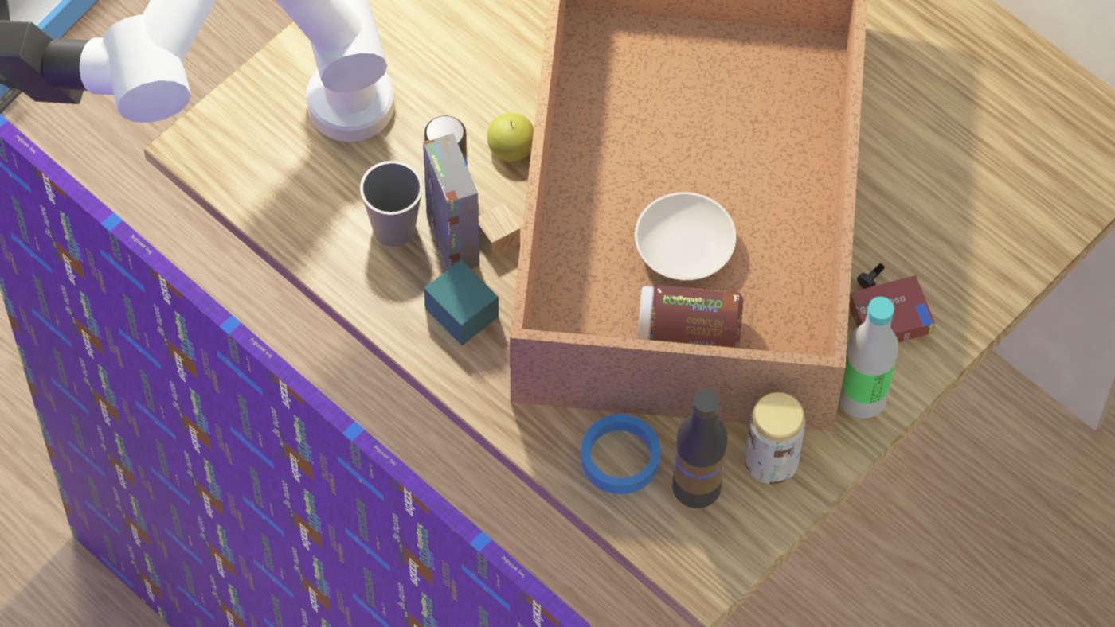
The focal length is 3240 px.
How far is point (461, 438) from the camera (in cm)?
489.1
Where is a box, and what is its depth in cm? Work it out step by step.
Pixel: (461, 302)
Endpoints: (437, 278), (485, 326)
Size in pixels = sqrt((485 - 437)^2 + (326 - 278)^2) = 68 px
Actual size: about 8.5 cm
Distance = focal length * actual size / size in pixels = 3240 * 8.5 / 68 = 405.0 cm
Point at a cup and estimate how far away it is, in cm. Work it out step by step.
Pixel: (392, 201)
Endpoints: (382, 242), (395, 161)
Size in pixels = sqrt((395 - 382)^2 + (242 - 161)^2) = 82 px
Actual size: about 10.5 cm
Distance = focal length * actual size / size in pixels = 3240 * 10.5 / 82 = 414.9 cm
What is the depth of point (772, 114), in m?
4.20
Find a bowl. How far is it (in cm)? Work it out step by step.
Pixel: (685, 236)
Endpoints: (635, 236), (735, 236)
Size in pixels = 735 - 635 = 100 px
Actual size: about 12.7 cm
Distance = focal length * actual size / size in pixels = 3240 * 12.7 / 100 = 411.5 cm
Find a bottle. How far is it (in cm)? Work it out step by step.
Pixel: (870, 362)
Endpoints: (847, 352), (894, 362)
Size in pixels = sqrt((894 - 847)^2 + (362 - 352)^2) = 48 px
Actual size: about 5.8 cm
Distance = focal length * actual size / size in pixels = 3240 * 5.8 / 48 = 391.5 cm
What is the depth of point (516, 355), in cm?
388.9
